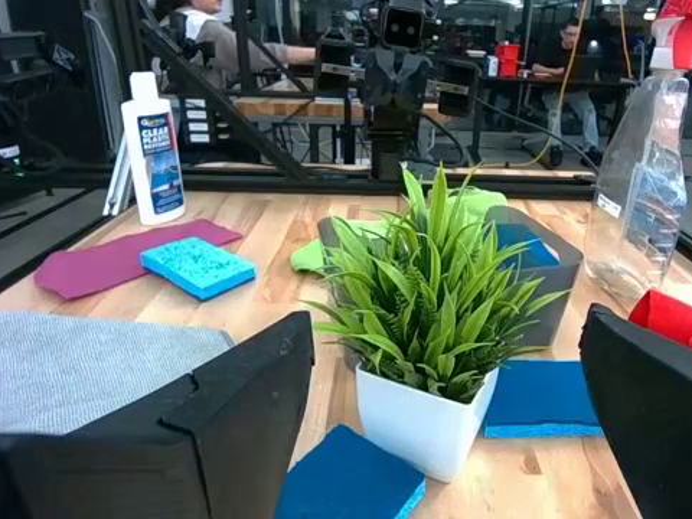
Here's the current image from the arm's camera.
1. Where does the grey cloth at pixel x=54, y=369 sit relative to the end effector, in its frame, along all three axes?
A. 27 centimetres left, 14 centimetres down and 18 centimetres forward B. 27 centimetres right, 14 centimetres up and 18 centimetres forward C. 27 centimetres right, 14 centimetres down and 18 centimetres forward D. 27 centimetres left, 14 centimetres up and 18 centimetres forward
A
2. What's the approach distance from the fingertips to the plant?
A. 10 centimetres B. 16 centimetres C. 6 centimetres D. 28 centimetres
A
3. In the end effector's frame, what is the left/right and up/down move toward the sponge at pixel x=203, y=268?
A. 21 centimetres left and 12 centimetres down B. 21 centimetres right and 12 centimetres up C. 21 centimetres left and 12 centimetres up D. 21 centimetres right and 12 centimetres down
A
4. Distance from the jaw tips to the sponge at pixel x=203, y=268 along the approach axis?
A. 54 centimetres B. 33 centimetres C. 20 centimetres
B
